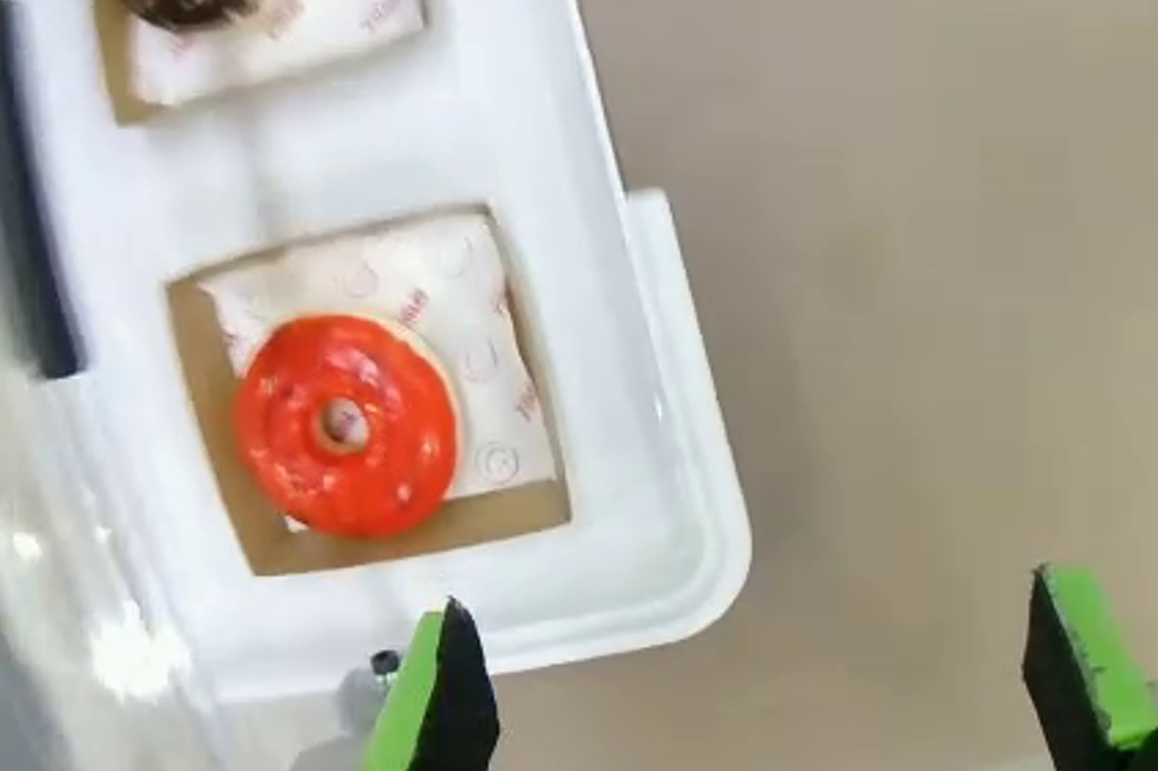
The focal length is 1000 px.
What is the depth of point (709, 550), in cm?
39.3
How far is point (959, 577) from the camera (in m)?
0.42
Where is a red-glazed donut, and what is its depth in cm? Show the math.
Position in the image: (347, 421)
Edges: (347, 316), (347, 536)
Size in pixels = 536 - 316 = 220 px
Physical size ~ 8.7 cm
Distance = focal length * physical size / size in pixels = 1000 * 8.7 / 220 = 39.5 cm
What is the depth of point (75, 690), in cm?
38.1
